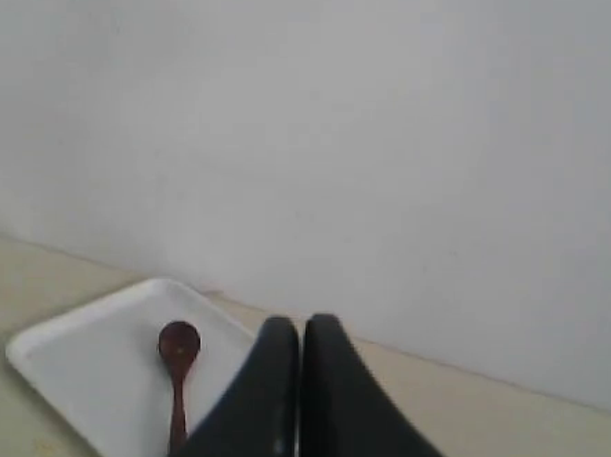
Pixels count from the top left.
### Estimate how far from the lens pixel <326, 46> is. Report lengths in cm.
60.2 centimeters

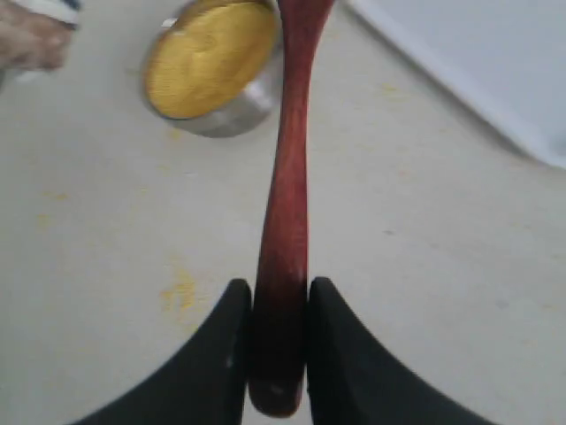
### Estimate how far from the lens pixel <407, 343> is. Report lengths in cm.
26.5 centimeters

